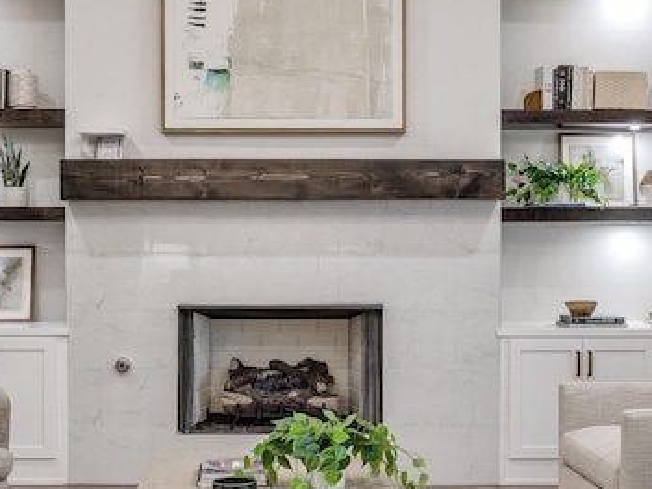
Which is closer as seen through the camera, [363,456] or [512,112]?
[363,456]

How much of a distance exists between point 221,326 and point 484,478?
155 cm

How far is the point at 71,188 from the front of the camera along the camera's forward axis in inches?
211

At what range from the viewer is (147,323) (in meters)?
5.47

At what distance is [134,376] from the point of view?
5455 mm

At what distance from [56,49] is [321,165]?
66.5 inches

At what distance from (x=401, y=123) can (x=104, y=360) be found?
191cm

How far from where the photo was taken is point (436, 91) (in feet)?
18.3

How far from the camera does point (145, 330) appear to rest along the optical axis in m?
5.47

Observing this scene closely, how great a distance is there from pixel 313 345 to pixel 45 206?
162 cm

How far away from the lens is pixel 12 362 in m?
5.38

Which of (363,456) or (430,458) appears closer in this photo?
(363,456)

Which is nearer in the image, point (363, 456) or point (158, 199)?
point (363, 456)

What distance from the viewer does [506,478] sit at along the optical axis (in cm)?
553

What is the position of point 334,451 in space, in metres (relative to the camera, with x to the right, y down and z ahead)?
(0.02, 0.60, 3.14)

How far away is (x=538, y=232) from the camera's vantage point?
611 centimetres

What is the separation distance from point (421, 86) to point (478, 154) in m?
0.45

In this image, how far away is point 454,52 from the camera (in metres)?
5.58

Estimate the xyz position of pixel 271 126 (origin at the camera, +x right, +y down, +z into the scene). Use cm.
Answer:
(-28, -59, 548)

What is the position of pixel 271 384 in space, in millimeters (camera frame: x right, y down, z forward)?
(-284, 725, 5633)

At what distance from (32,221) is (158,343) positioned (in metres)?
0.97
